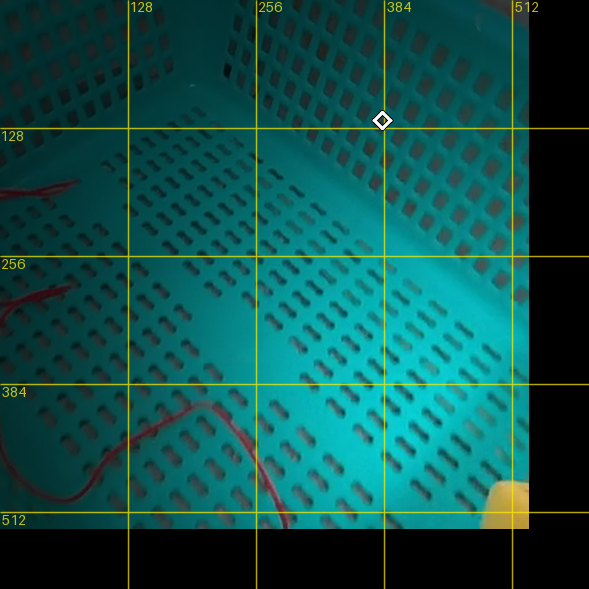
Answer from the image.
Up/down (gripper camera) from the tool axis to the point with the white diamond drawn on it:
up
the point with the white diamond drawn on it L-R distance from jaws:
right: 6.8 cm
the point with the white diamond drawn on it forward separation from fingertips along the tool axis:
21.3 cm
